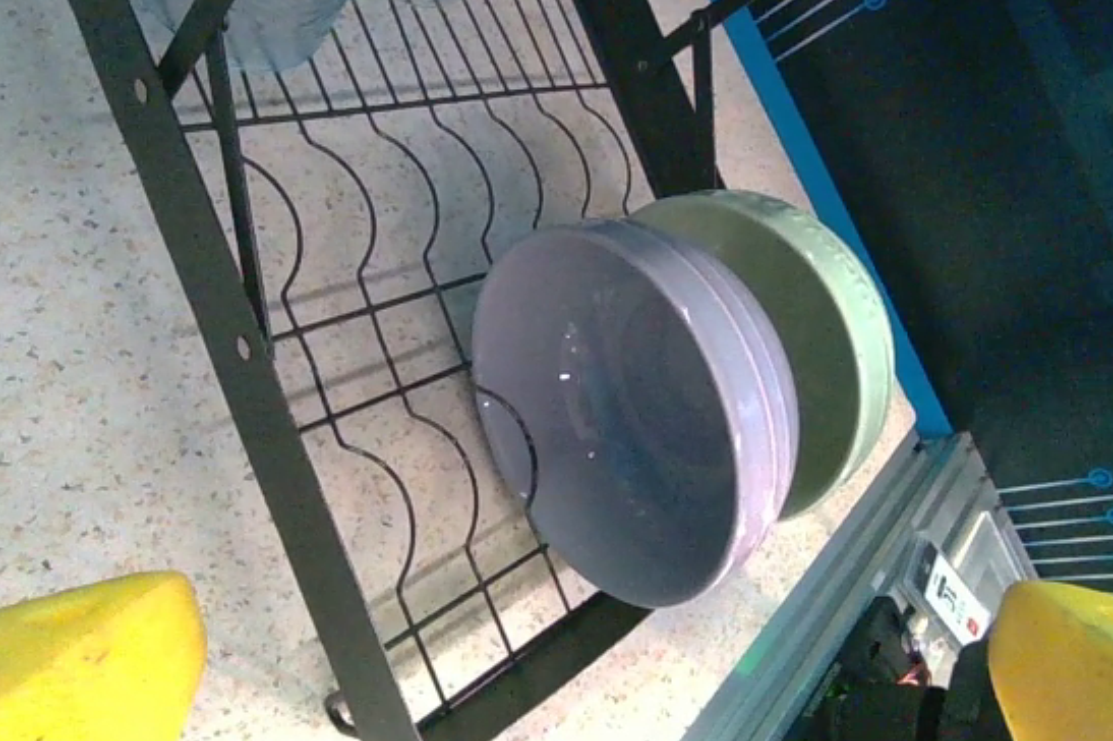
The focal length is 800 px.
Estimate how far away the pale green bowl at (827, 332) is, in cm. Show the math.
Real span ~ 12.3 cm
Edge pixels: (725, 192), (858, 465)
Apparent span = sqrt((858 - 725)**2 + (465 - 192)**2) = 304 px
Depth = focal length * real span / apparent span = 800 * 12.3 / 304 = 32.4 cm
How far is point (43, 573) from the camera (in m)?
0.261
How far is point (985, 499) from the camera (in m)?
0.687
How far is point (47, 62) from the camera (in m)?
0.305
